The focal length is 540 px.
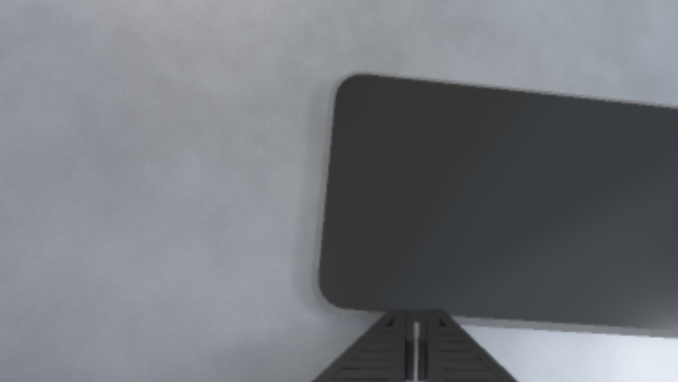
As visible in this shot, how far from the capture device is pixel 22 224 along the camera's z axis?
165 millimetres

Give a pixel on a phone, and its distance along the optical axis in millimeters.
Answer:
(561, 213), 156 millimeters

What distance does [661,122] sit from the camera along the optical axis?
0.16 meters

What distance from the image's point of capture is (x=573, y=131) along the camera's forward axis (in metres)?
0.16

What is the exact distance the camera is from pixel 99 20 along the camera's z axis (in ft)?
0.60

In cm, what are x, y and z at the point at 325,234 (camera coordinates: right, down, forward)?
(-0.3, 1.3, 15.5)

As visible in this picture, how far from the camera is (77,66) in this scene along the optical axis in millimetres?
179

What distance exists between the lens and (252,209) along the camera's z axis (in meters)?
0.17

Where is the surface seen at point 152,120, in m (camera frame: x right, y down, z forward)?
(-0.055, -0.021, 0.174)

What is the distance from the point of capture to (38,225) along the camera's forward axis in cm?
16.5

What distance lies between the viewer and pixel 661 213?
155mm
